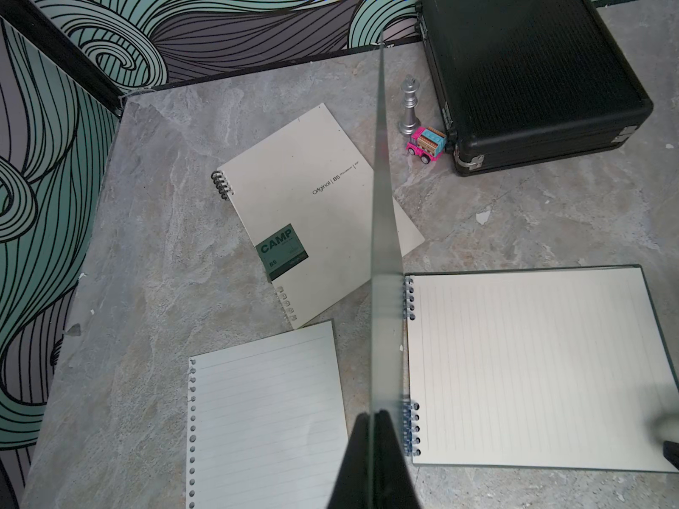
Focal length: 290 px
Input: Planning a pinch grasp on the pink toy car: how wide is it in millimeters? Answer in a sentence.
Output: The real-world width of the pink toy car is close to 46 mm.
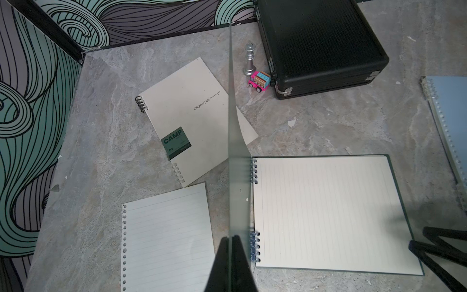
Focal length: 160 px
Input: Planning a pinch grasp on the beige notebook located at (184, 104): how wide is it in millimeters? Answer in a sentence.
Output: The real-world width of the beige notebook located at (184, 104) is close to 175 mm.
